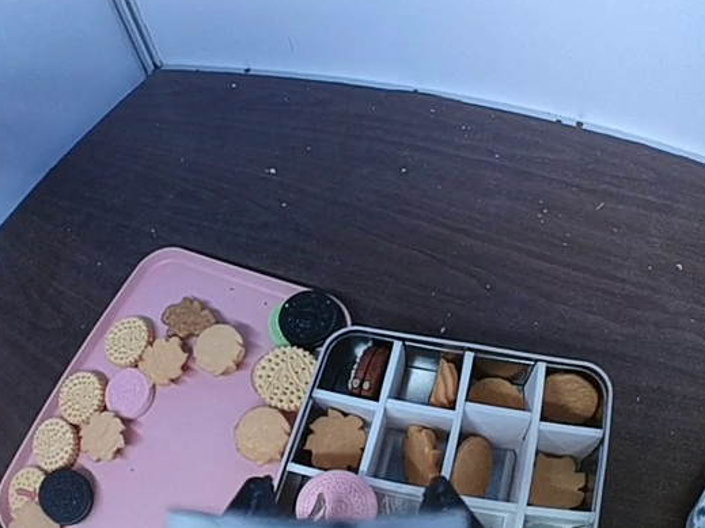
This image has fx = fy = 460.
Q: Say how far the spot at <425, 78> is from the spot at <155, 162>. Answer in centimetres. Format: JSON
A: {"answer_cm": 35.1}
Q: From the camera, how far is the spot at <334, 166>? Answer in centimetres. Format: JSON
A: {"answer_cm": 46.8}
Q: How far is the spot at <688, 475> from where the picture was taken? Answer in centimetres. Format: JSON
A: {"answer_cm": 24.0}
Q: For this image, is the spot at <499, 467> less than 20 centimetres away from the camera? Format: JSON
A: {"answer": false}
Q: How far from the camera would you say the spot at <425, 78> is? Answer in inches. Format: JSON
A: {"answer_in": 21.1}
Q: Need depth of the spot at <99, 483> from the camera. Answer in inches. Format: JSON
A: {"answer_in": 11.5}
